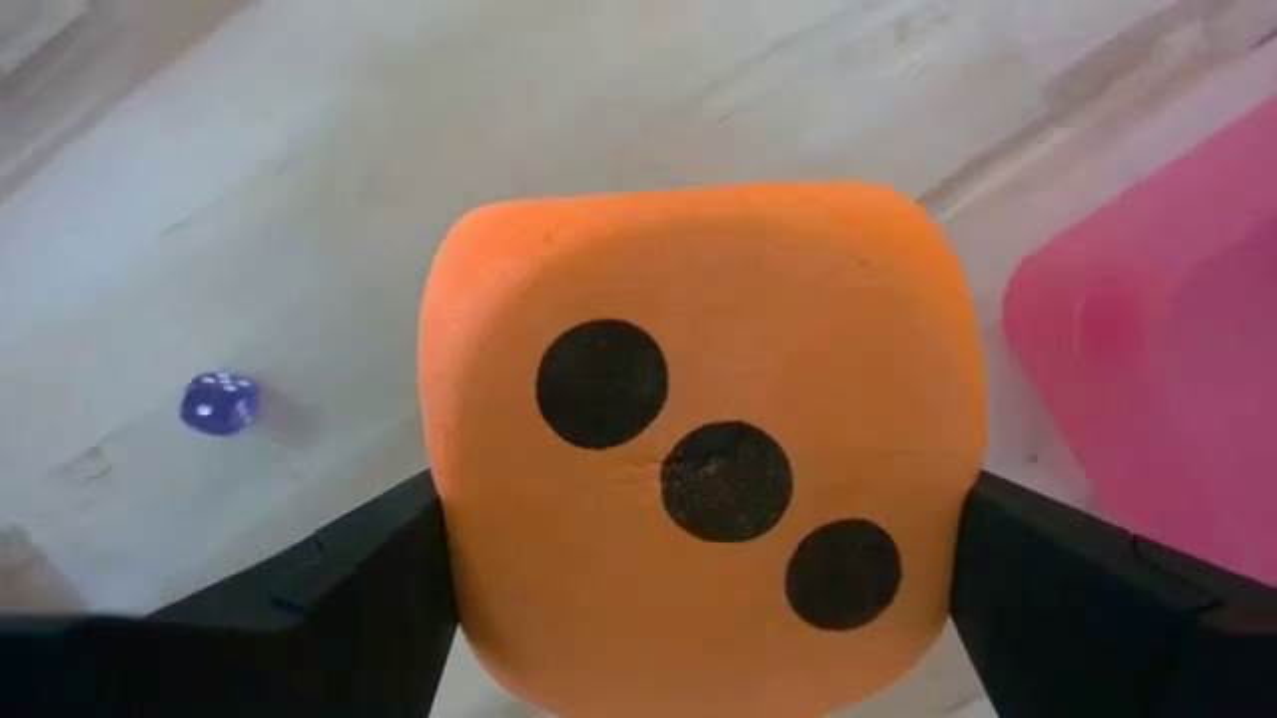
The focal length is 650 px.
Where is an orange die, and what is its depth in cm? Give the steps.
Location: (703, 377)
Opposite edges: (433, 472), (984, 437)
Size in pixels = √((984 - 433)² + (472 - 437)²) = 552 px
Real size ≈ 7.4 cm
Depth = focal length · real size / size in pixels = 650 · 7.4 / 552 = 8.7 cm
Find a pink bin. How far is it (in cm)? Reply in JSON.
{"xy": [1142, 300], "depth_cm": 18.0}
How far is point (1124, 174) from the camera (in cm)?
17.4
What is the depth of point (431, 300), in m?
0.085
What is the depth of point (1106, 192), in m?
0.175
